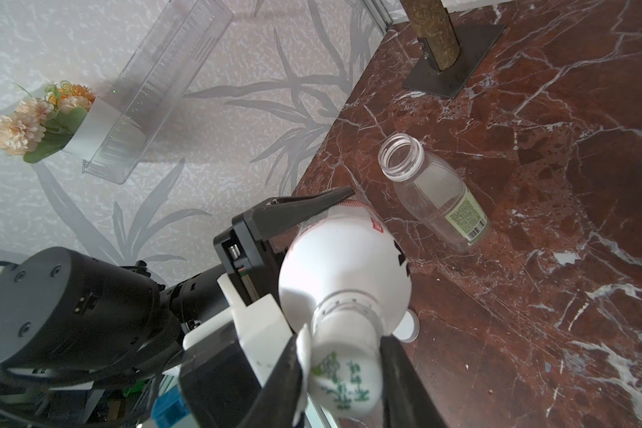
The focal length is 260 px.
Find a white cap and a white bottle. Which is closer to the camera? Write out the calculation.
White cap: at (346, 380), depth ≈ 7.9 cm
White bottle: at (343, 281), depth ≈ 11.8 cm
Compare the depths: 7.9 < 11.8
Answer: white cap
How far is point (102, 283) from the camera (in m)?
0.15
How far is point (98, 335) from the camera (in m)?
0.15
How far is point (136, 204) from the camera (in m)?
0.58
